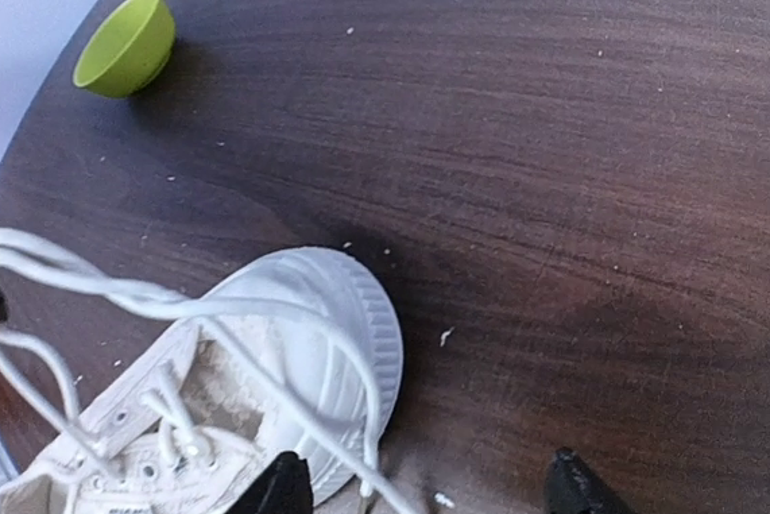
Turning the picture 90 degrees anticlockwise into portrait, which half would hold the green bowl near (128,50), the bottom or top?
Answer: bottom
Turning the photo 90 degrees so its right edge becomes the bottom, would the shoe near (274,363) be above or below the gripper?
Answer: above
